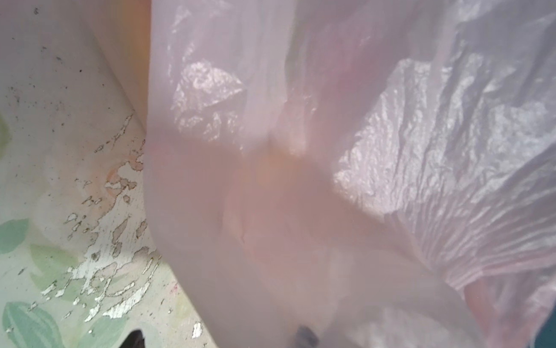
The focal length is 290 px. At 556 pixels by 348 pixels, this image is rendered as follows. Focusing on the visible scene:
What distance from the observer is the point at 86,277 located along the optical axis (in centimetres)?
17.3

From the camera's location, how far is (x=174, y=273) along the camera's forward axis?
210mm

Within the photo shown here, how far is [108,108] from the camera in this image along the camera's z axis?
18.1 centimetres

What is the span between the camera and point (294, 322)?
7.37 inches

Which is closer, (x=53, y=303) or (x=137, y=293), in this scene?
(x=53, y=303)

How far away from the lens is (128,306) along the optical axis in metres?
0.192

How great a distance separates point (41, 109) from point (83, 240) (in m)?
0.084

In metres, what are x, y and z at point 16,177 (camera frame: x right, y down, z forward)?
(-0.159, 0.002, 0.146)

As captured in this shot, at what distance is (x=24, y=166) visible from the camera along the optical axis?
14.9 centimetres

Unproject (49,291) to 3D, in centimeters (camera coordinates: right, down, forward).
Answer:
(-14.7, 7.1, 15.8)

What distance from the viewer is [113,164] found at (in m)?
0.185

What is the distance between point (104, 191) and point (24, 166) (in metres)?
0.050

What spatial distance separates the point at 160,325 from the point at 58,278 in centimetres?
8.4

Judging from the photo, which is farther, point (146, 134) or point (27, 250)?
point (146, 134)

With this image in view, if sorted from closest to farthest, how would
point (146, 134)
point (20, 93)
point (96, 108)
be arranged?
1. point (20, 93)
2. point (96, 108)
3. point (146, 134)

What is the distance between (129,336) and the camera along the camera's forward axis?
101mm

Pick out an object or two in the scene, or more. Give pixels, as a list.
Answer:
- film (351,118)

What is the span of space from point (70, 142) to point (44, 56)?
5.3 centimetres
